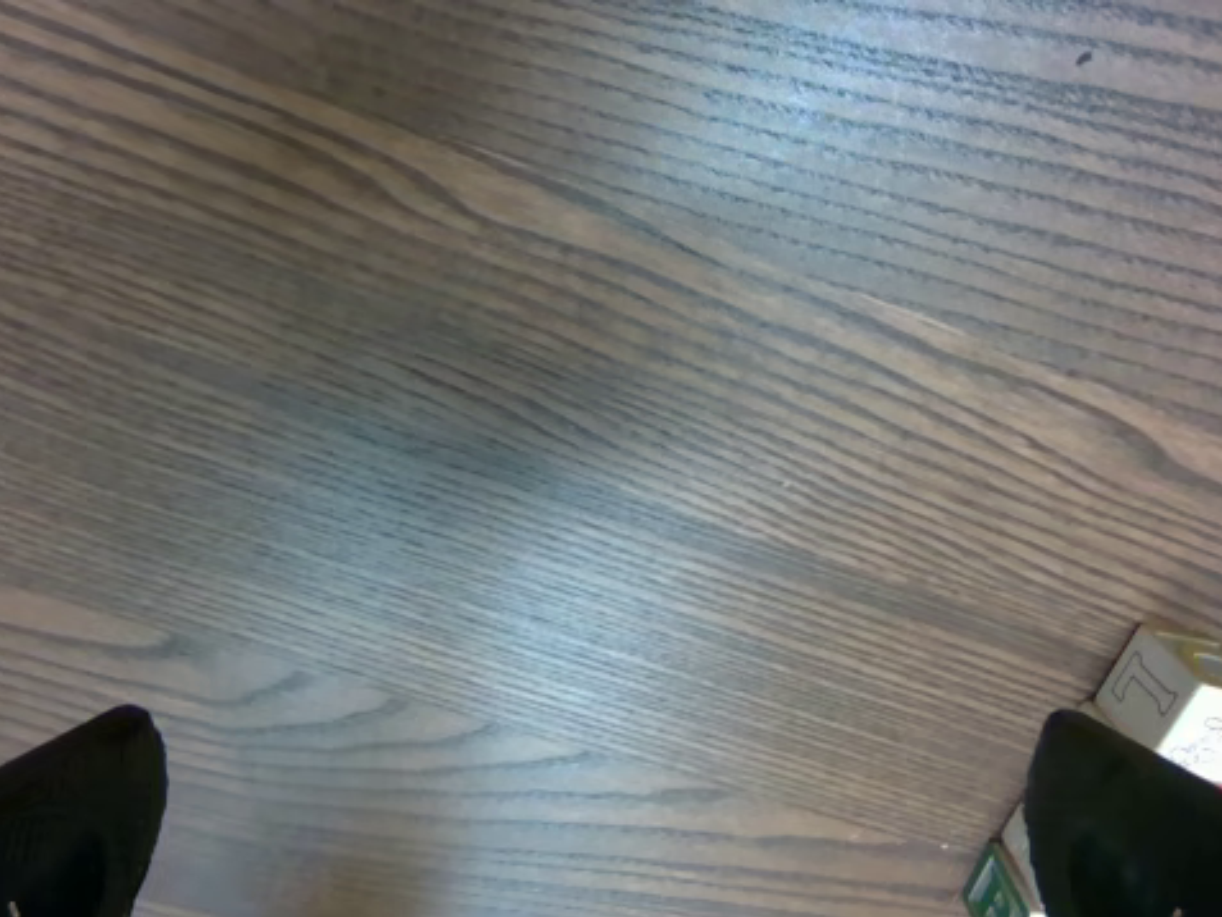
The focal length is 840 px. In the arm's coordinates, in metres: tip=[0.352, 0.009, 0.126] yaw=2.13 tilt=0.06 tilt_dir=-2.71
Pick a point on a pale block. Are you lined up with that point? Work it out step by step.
Pale block: pixel (1195, 705)
Where the gripper would land: (577, 392)
Offset right in the image ≈ 0.169 m
Offset up in the image ≈ -0.080 m
Image right, in the arm's axes = (cos(yaw), sin(yaw)) = (cos(2.13), sin(2.13)) = (-0.531, 0.848)
Image up, in the arm's axes = (-sin(yaw), cos(yaw)) = (-0.848, -0.531)
Move = offset right · image right + offset up · image up = 0.169 · (-0.531, 0.848) + (-0.080) · (-0.848, -0.531) = (-0.022, 0.186) m
Goal = tip + move = (0.352, 0.009) + (-0.022, 0.186) = (0.330, 0.195) m
Length of the move = √((-0.022)² + 0.186²) = 0.187 m
Lined up (within 0.02 m)? 0.187 ≥ 0.02, so no
